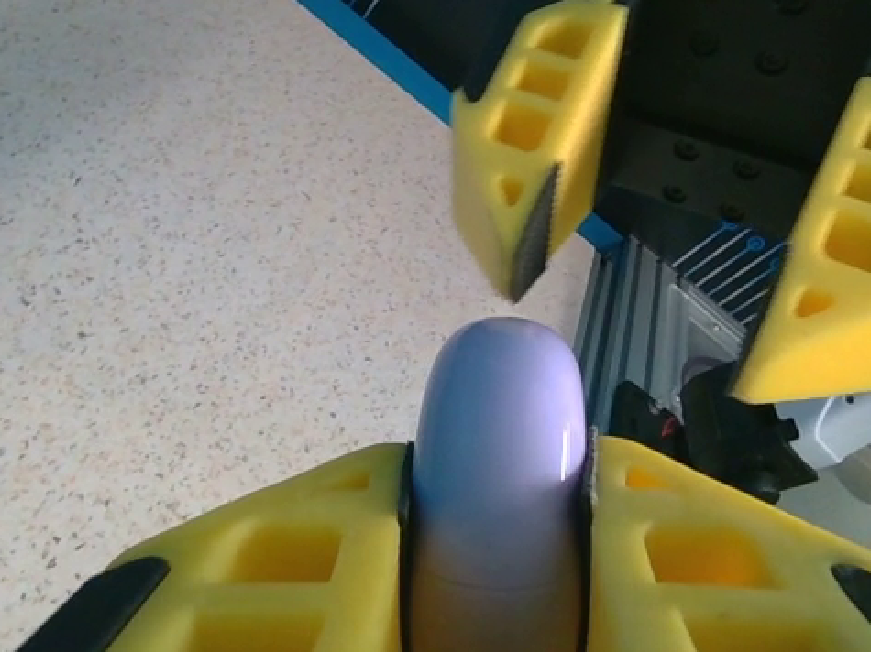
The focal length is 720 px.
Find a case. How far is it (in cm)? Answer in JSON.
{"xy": [499, 455], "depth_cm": 7.5}
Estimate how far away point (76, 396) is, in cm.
34.6
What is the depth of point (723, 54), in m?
0.168
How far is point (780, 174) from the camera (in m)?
0.176
